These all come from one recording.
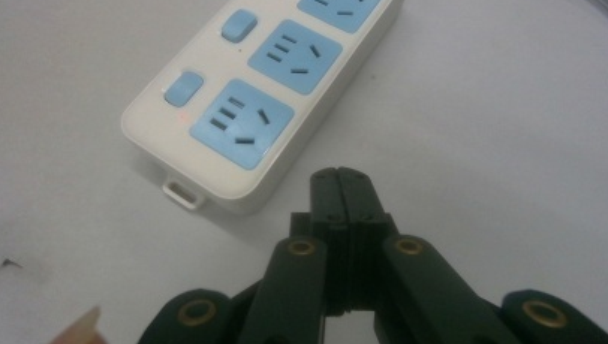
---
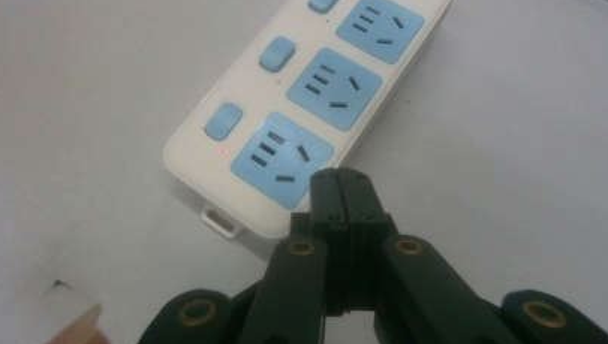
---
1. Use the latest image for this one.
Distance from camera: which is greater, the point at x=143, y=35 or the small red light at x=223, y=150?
the point at x=143, y=35
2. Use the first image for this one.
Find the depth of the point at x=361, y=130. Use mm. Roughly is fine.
172 millimetres
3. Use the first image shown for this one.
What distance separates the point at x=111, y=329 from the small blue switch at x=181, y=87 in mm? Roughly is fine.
110 millimetres
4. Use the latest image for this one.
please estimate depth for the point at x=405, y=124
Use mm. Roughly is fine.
178 millimetres
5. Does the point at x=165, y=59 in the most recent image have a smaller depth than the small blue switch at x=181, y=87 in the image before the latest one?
no
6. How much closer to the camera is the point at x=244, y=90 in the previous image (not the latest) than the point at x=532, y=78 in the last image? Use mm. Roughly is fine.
39 millimetres
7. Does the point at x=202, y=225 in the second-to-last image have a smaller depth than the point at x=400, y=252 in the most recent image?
no
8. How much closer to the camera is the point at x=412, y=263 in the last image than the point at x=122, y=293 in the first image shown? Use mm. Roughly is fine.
79 millimetres
